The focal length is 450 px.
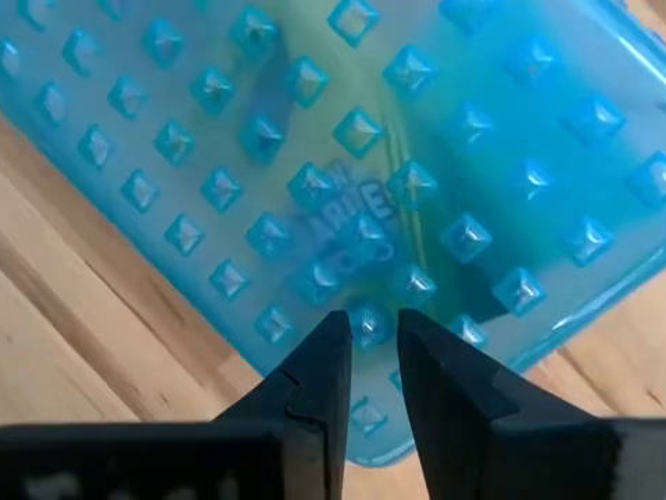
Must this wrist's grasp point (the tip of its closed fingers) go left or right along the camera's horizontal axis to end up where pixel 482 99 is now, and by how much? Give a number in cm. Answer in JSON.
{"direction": "right", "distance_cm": 2.5}

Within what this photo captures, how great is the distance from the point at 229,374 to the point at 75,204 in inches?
4.11

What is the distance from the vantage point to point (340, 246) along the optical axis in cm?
12.6

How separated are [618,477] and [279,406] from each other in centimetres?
4.0

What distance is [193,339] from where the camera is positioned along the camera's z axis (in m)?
0.205

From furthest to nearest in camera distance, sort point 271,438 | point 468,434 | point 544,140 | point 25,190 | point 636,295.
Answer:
point 25,190 → point 636,295 → point 544,140 → point 468,434 → point 271,438

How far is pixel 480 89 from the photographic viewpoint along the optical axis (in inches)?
4.27

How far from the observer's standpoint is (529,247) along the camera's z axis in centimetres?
11.2

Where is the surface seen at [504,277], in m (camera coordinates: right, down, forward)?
(0.044, 0.007, 0.114)

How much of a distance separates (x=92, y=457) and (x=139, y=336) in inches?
7.64

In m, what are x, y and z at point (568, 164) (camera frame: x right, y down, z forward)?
(0.056, -0.020, 0.106)

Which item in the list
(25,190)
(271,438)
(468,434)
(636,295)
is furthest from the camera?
(25,190)

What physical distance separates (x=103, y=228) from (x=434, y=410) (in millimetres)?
179

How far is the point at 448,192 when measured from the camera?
0.114m

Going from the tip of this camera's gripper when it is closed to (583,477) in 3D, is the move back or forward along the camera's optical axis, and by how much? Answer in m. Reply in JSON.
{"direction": "back", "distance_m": 0.069}

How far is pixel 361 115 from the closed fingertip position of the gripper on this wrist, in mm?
54

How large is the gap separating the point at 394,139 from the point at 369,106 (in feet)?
0.035

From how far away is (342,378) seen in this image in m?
0.079

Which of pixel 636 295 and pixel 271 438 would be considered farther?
pixel 636 295

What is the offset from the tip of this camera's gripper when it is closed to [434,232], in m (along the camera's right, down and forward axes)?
(0.015, -0.023, 0.008)

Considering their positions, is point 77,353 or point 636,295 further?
point 77,353

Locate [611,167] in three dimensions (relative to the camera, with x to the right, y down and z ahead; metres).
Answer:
(0.065, -0.019, 0.104)

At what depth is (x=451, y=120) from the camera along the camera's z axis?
11.1 centimetres

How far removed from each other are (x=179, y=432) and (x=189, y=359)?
18.6cm

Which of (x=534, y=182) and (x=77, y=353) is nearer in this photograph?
(x=534, y=182)

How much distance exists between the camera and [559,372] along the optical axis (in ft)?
0.545

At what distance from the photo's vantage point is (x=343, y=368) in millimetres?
79
